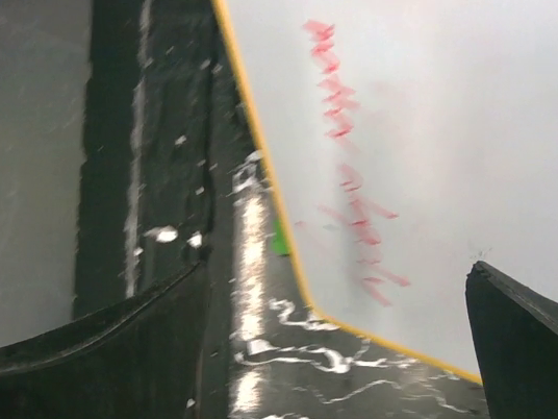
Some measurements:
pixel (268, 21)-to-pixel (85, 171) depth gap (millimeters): 186
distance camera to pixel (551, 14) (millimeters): 158
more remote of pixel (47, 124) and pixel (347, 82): pixel (47, 124)
